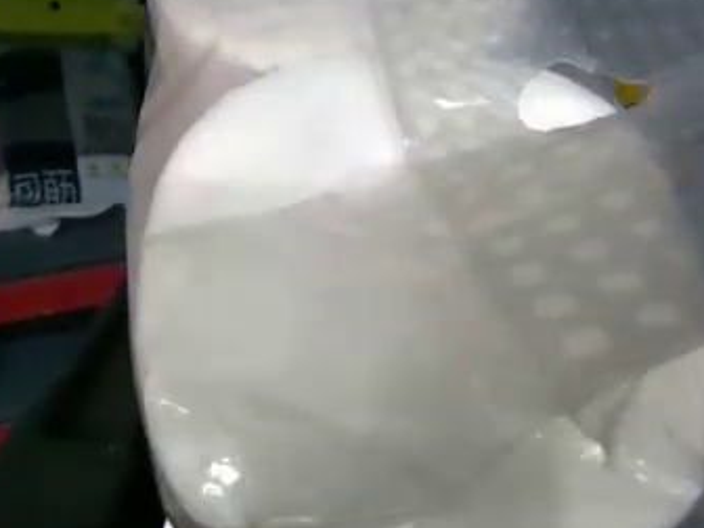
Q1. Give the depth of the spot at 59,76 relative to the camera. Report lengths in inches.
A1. 25.0

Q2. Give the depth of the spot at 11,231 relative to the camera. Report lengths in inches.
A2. 25.1

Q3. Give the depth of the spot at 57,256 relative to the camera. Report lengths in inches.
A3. 24.9

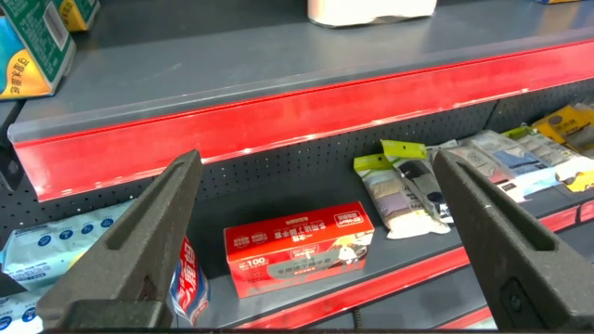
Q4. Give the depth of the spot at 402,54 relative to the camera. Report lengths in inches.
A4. 10.6

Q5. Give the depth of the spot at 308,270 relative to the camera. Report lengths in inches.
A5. 20.7

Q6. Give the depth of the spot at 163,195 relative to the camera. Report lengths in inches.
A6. 3.9

